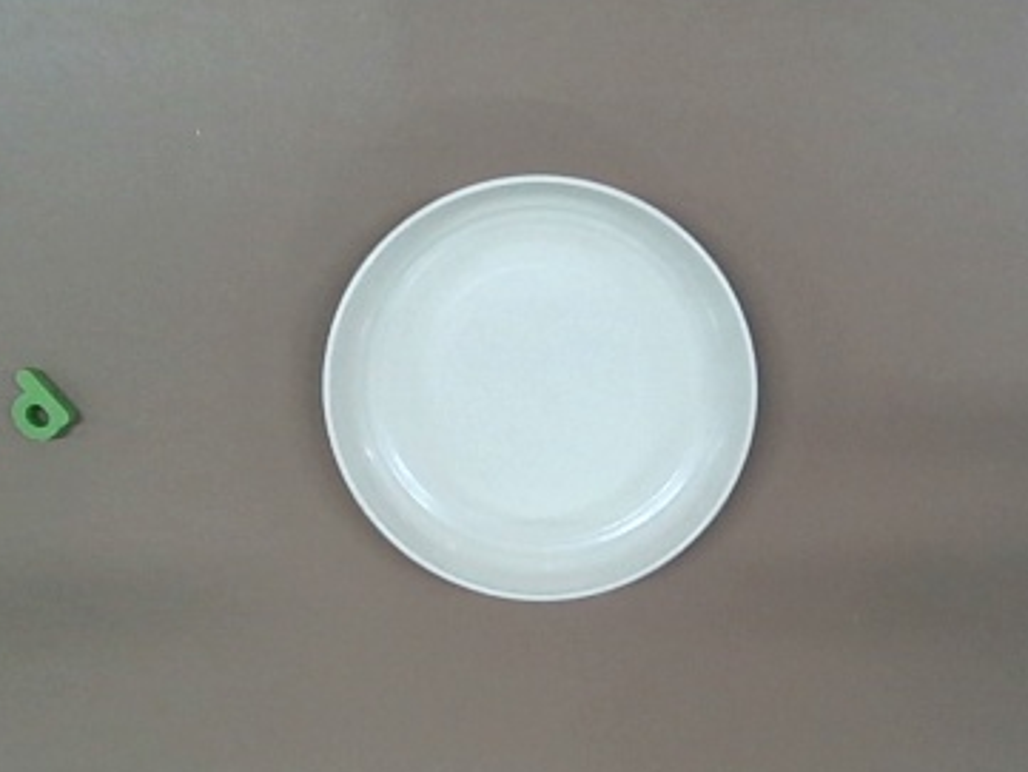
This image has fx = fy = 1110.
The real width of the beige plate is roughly 199 mm.
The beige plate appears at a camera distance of 524 mm.
